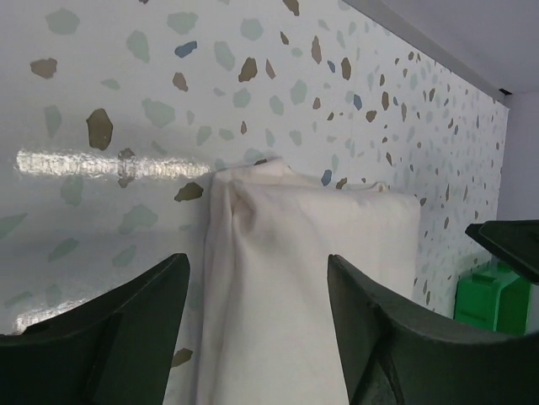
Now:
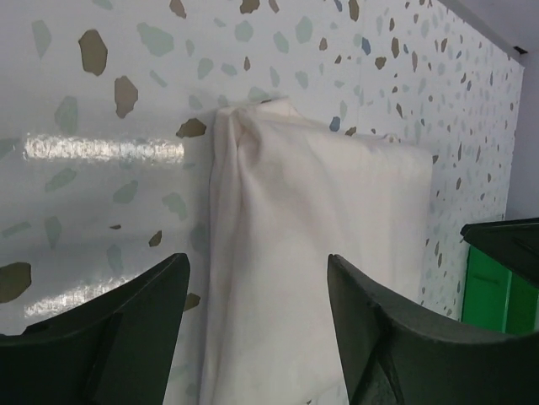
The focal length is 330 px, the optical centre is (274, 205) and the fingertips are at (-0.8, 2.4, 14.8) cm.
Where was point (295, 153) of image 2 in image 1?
[287, 218]
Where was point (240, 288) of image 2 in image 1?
[231, 348]
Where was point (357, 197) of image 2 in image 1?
[346, 249]
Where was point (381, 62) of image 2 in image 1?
[371, 116]
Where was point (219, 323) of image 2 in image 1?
[210, 379]
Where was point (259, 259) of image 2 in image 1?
[250, 318]
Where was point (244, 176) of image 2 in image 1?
[238, 241]
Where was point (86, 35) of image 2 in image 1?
[94, 114]
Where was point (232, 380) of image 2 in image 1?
out of view
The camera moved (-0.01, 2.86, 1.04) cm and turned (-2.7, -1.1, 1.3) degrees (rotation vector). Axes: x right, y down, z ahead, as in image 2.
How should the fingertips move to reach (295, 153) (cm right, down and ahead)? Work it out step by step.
In image 1: (287, 218)
Lens distortion: small
Corrected for the turn = (287, 218) rotated by (2.7, 1.1, -1.3) degrees = (293, 202)
Shift in y = 202 - 153 = 49 px
Pixels from centre = 202 - 205 = -3 px
Depth = (focal length * move down - pixels from centre * move ahead) / shift = (330 * 2.86 - (-3) * 1.04) / 49 = (943.8 - (-3.12)) / 49 = 946.92 / 49 = 19.3 cm
Right of the camera = (x - centre x) * depth / focal length = (295 - 274) * 19.3 / 330 = 1.2 cm
Down from the camera = (y - centre y) * depth / focal length = (153 - 205) * 19.3 / 330 = -3.0 cm
Offset = (right, down, depth) - fingertips = (1.2, -3.0, 19.3) - (-0.8, 2.4, 14.8) = (2.0, -5.4, 4.5) cm
Would closing now pinch that exact spot? no
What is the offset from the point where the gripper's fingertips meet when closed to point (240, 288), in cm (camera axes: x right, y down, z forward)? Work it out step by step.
In image 1: (231, 348)
Lens distortion: small
Corrected for the turn = (231, 348) rotated by (2.7, 1.1, -1.3) degrees = (241, 330)
Shift in y = 330 - 288 = 42 px
Pixels from centre = 330 - 205 = 125 px
Depth = (focal length * move down - pixels from centre * move ahead) / shift = (330 * 2.86 - 125 * 1.04) / 42 = (943.8 - 130) / 42 = 813.8 / 42 = 19.4 cm
Right of the camera = (x - centre x) * depth / focal length = (240 - 274) * 19.4 / 330 = -2.0 cm
Down from the camera = (y - centre y) * depth / focal length = (288 - 205) * 19.4 / 330 = 4.9 cm
Offset = (right, down, depth) - fingertips = (-2.0, 4.9, 19.4) - (-0.8, 2.4, 14.8) = (-1.2, 2.5, 4.6) cm
Would closing now pinch that exact spot? no
